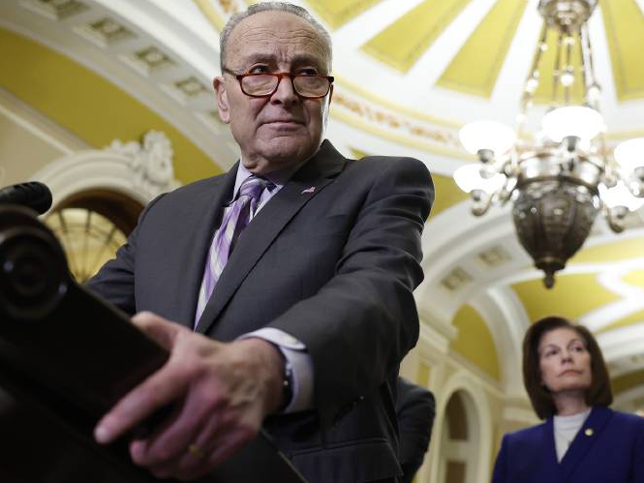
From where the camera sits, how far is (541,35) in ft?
21.0

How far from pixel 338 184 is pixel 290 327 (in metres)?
0.58

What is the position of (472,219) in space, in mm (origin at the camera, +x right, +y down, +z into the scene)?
(1471, -218, 8453)

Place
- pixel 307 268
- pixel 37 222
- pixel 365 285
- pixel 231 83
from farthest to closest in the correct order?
pixel 231 83 → pixel 307 268 → pixel 365 285 → pixel 37 222

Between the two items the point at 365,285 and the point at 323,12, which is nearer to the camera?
the point at 365,285

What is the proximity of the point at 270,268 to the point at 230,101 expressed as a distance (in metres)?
0.46

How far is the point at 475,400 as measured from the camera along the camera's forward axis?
35.6ft

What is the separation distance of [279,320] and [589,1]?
218 inches

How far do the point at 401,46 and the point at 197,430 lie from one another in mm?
7311

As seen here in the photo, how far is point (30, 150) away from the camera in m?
5.24

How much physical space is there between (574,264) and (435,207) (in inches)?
109

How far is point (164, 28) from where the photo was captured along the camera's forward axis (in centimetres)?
572

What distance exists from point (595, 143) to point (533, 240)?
3.22m

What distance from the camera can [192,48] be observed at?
592cm

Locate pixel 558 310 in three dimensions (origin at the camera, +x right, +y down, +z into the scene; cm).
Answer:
(319, 93, 1165)

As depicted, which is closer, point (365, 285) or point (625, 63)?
point (365, 285)

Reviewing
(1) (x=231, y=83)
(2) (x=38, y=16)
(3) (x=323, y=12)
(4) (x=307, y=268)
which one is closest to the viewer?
(4) (x=307, y=268)

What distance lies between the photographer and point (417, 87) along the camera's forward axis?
314 inches

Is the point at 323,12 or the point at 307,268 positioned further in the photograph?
the point at 323,12

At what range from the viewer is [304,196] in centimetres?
143

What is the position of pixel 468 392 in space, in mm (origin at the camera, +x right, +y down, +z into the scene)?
(1824, 1885, 10760)

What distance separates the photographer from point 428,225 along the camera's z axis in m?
8.47

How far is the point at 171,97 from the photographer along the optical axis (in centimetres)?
631
